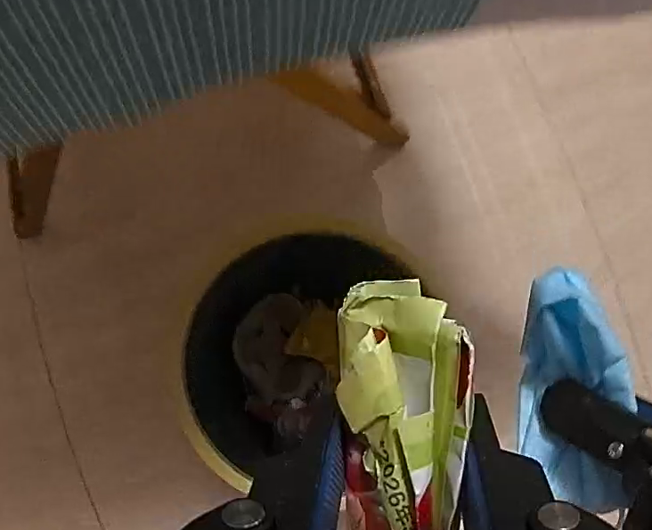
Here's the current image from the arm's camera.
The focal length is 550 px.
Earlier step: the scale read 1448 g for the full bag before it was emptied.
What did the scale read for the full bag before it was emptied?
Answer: 1448 g
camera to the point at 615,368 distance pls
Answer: 6 inches.
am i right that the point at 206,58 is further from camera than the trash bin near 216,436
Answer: No.
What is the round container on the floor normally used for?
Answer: Holding trash
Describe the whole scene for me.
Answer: The view looks down at a pale floor with a round bin that has a dark inside and a yellowish rim, with some discarded items in it. A gripper holds a crumpled green package near the bin, and a light blue crumpled item is held by another dark tool on the right. At the top is a piece of furniture with striped blue-grey fabric and wooden legs.
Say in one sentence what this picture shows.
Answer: A gripper holds a crumpled green, white and red package over a round, dark-lined bin, with a blue cloth-like item held off to the right.
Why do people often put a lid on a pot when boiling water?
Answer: The lid keeps heat in, so the water boils faster.
